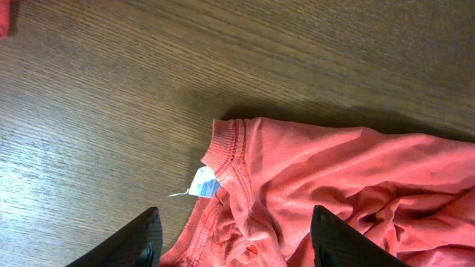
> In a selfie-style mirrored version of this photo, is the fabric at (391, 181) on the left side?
yes
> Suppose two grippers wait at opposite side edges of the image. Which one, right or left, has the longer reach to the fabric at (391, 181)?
left
